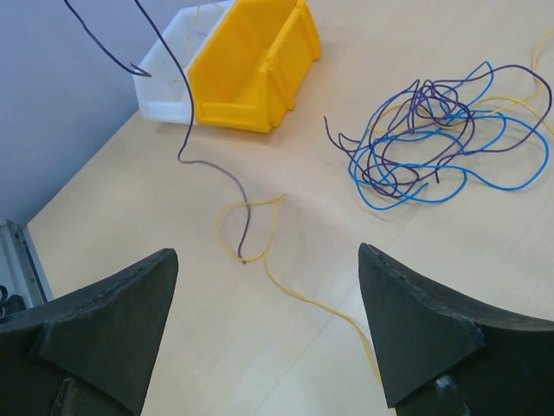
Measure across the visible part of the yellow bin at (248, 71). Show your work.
Real span ≈ 15.1 cm
Edge pixels: (190, 65), (310, 65)
Span in pixels = 310 - 190 = 120 px
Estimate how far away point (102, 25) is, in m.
0.547
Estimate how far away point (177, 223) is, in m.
0.414
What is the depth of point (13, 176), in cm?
56.7
